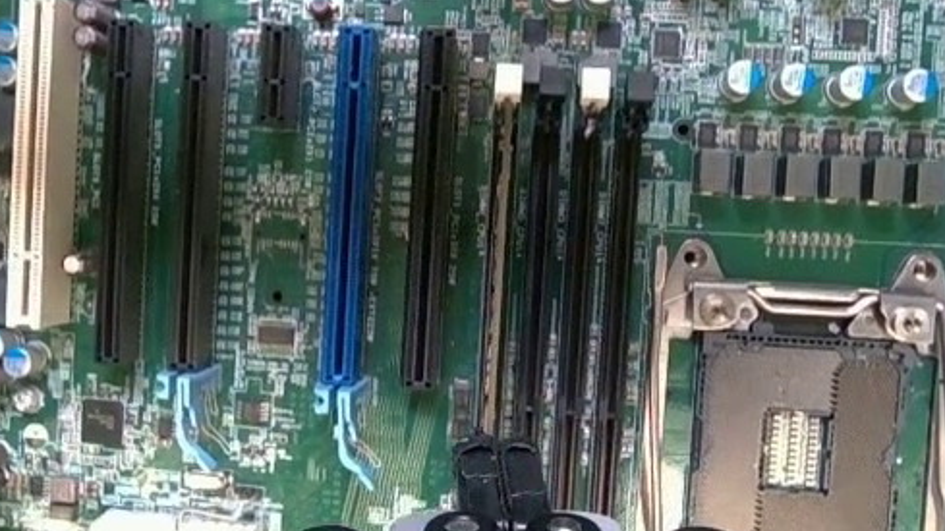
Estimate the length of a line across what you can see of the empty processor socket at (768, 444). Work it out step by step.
Physical size: about 4.6 cm
Edges: (700, 439), (888, 455)
Apparent size = sqrt((888 - 700)^2 + (455 - 439)^2) = 189 px
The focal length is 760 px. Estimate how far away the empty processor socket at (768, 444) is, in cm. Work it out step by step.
Distance from the camera = focal length * physical size / apparent size = 760 * 4.6 / 189 = 18.5 cm
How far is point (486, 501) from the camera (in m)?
0.13
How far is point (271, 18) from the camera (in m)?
0.20
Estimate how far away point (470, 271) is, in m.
0.20
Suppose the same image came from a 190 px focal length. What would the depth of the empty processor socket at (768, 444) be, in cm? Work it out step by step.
Distance from the camera = focal length * physical size / apparent size = 190 * 4.6 / 189 = 4.6 cm
